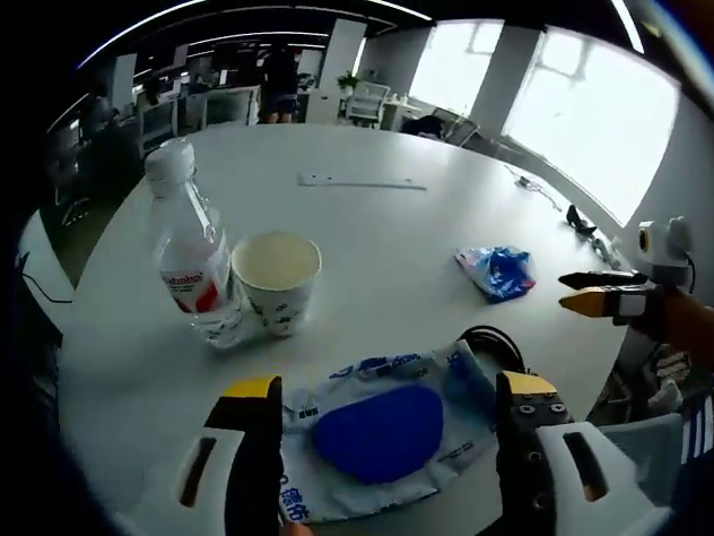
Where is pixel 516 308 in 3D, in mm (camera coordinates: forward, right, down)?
(301, 241, 60)

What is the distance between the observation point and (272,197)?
1.292ft

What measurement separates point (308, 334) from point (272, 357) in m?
0.04

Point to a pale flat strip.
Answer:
[359,180]

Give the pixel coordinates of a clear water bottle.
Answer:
[191,261]

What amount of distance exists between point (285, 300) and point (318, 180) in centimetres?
35.1

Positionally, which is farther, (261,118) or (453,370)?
(261,118)

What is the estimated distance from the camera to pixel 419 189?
0.52m

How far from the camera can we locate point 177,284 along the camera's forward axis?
0.12m

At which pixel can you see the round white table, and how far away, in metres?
(371, 242), 0.345 metres

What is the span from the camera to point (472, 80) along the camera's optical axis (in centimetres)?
220.4

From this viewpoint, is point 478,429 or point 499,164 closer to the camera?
point 478,429

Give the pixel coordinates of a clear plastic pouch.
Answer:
(388, 425)

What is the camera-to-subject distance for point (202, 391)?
0.16 metres

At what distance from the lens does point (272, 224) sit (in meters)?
0.34

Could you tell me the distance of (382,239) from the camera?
358mm

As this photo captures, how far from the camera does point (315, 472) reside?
5.10 inches

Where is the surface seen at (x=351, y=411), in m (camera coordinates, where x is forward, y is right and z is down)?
(0.166, -0.006, 0.113)

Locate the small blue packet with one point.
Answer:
(496,269)

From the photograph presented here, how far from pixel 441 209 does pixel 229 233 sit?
0.40m

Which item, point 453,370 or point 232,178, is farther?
point 232,178

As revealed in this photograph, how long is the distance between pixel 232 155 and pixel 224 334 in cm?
53.5

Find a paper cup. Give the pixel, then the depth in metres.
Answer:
(275, 276), 0.204 metres
